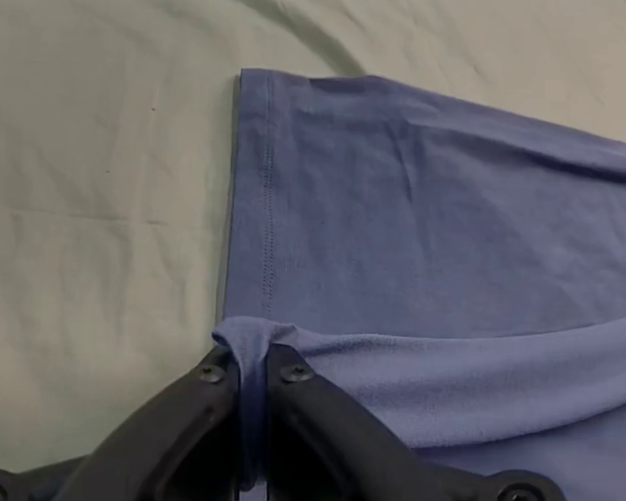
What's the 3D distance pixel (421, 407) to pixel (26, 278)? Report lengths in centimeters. ~19 centimeters
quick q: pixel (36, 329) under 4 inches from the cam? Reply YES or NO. NO
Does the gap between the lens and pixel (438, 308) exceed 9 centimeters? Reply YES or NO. YES
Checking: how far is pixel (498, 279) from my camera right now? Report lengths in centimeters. Close to 19 centimeters.
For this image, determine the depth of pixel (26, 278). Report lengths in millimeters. I'd say 143 millimeters.
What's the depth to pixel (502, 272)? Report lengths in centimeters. I'd estimate 19 centimeters.
